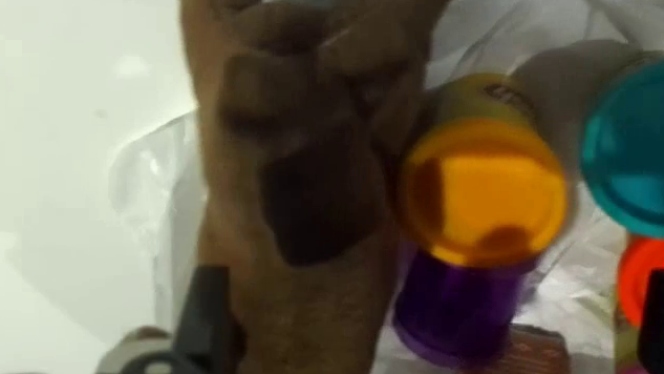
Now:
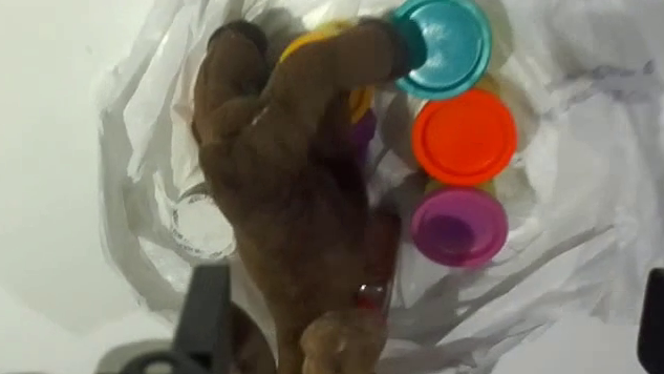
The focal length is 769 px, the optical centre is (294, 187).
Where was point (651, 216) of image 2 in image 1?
out of view
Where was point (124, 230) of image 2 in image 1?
out of view
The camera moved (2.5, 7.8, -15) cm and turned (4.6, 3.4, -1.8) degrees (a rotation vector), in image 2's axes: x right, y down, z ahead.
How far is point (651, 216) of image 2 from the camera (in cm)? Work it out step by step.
In image 1: out of view, so can't triangulate
Depth by eye ~ 38.9 cm
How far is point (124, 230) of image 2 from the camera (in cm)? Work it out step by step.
In image 1: out of view, so can't triangulate
Depth by eye ~ 43.0 cm
